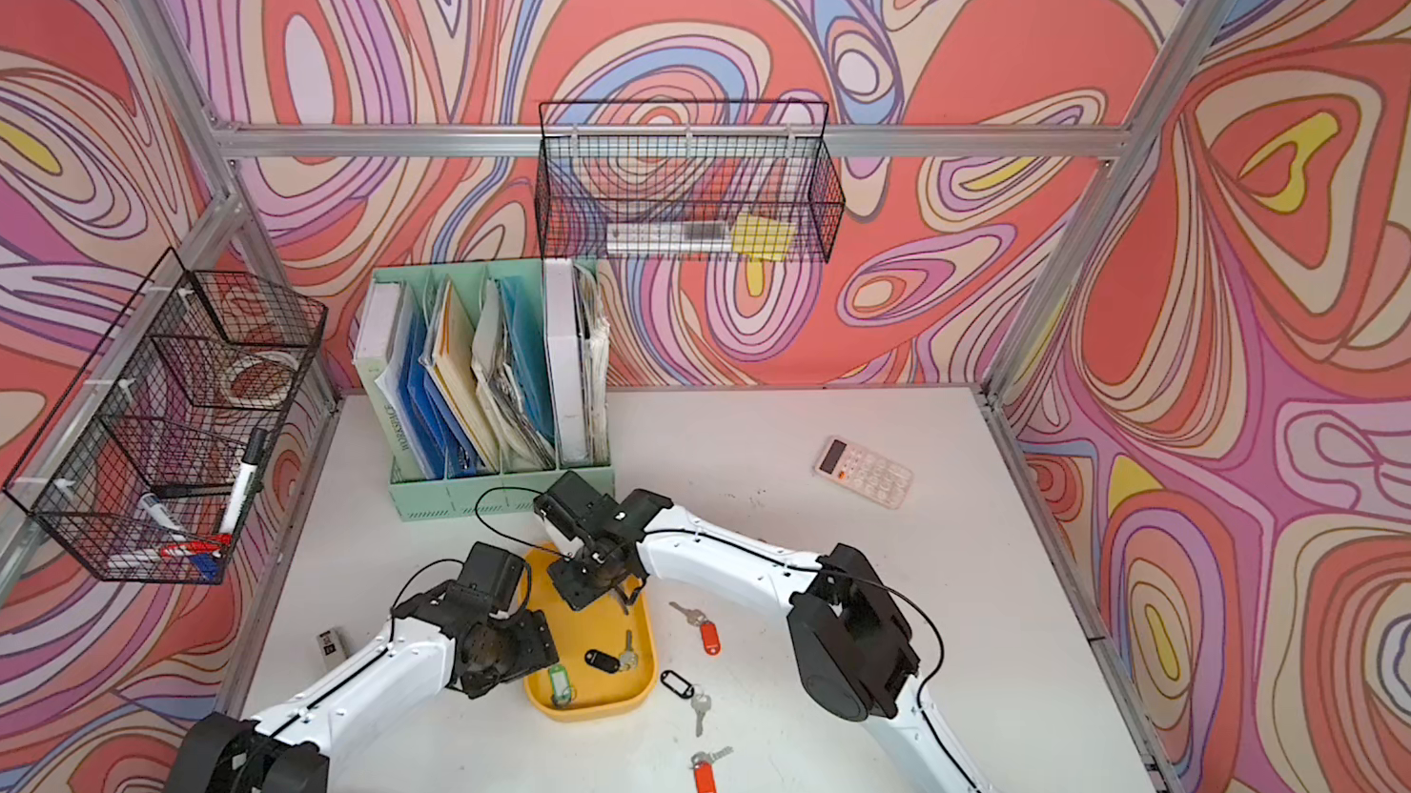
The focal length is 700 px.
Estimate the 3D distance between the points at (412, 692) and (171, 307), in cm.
54.7
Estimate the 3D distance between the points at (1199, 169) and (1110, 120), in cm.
14.1
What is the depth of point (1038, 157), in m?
0.958
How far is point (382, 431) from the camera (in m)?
0.985
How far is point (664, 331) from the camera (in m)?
1.178
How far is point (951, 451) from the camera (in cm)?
113.5
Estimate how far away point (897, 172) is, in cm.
97.4
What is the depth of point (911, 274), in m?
1.098
